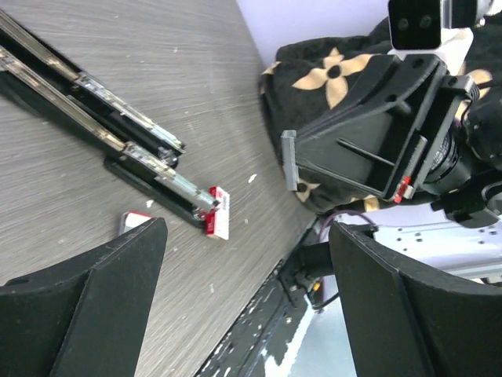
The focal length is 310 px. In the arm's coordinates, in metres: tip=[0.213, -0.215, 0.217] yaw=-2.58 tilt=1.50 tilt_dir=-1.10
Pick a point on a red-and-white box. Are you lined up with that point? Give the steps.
Red-and-white box: at (216, 220)
Spot straight below the gripper: (61, 292)
Error right in the picture ≈ 0.153 m
Error up in the picture ≈ 0.123 m
Picture right, in the arm's axes = (cos(yaw), sin(yaw)) = (cos(-2.58), sin(-2.58)) = (-0.846, -0.533)
Picture up, in the arm's axes = (-sin(yaw), cos(yaw)) = (0.533, -0.846)
Move = error right · picture right + error up · picture up = 0.153 · (-0.846, -0.533) + 0.123 · (0.533, -0.846) = (-0.064, -0.186) m
Goal = tip + move = (0.213, -0.215) + (-0.064, -0.186) = (0.149, -0.401) m
Length of the move = √((-0.064)² + (-0.186)²) = 0.197 m
Lined up (within 0.02 m)? 0.197 ≥ 0.02, so no
